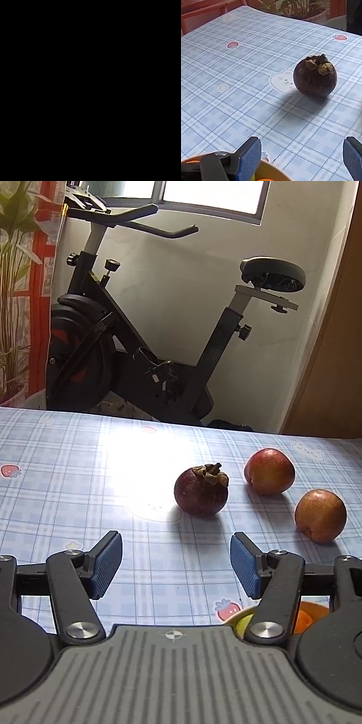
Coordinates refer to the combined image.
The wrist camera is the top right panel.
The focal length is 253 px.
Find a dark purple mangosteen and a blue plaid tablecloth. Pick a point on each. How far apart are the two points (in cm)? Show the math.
Dark purple mangosteen: at (314, 76), depth ~ 33.1 cm
Blue plaid tablecloth: at (221, 100), depth ~ 37.8 cm
Gap across the image ~ 14.6 cm
Depth gap = 37.8 - 33.1 = 4.7 cm
Distance = sqrt(gap across the image**2 + depth gap**2) = sqrt(14.6**2 + 4.7**2) = 15.3 cm
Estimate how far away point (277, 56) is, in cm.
46.8
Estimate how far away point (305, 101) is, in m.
0.358
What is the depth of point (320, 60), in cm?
33.8
